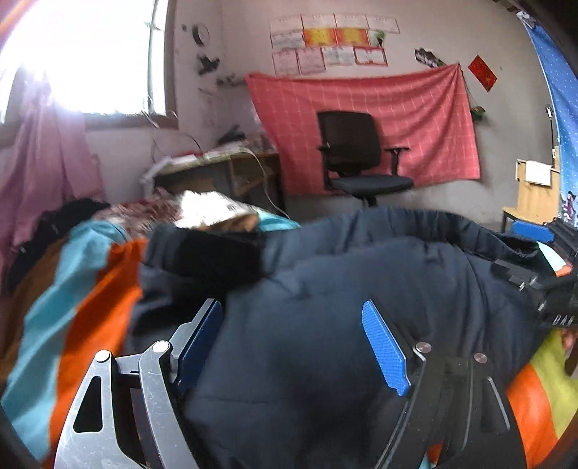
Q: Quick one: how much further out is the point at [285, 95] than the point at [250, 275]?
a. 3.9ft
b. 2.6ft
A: a
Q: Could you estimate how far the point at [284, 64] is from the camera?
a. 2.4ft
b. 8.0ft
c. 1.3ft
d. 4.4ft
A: d
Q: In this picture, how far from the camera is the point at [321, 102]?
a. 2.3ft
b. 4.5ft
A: b
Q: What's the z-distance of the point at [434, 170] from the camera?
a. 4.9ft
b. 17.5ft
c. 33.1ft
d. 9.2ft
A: a
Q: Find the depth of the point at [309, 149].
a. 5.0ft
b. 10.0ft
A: a
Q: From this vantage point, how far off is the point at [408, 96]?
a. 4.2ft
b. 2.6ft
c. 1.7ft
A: a
